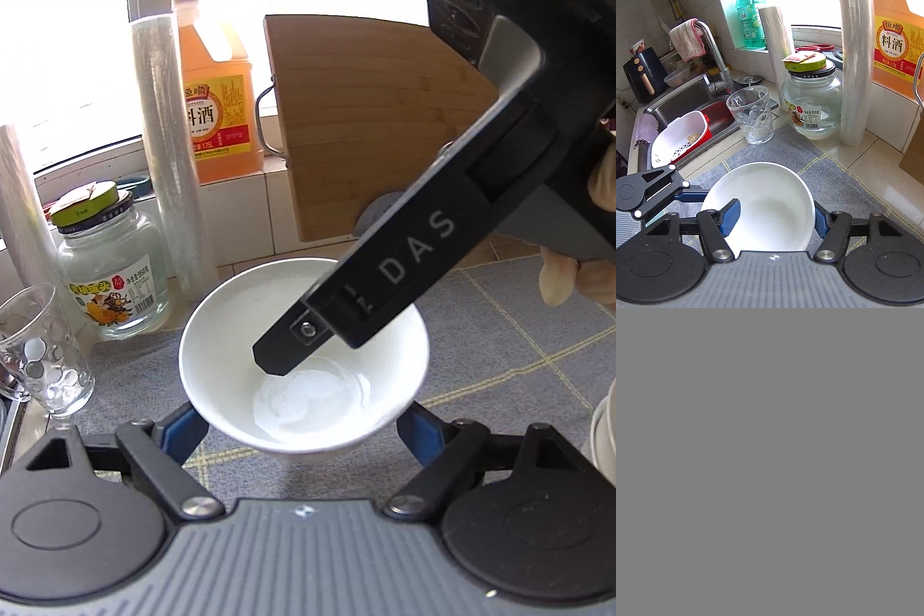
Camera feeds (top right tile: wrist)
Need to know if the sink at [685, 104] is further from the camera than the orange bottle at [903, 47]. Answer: yep
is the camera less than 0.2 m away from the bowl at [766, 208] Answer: yep
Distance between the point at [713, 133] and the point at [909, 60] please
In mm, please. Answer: 482 mm
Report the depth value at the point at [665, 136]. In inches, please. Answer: 20.7 in
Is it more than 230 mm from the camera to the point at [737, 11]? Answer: yep
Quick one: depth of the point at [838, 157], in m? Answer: 0.300 m
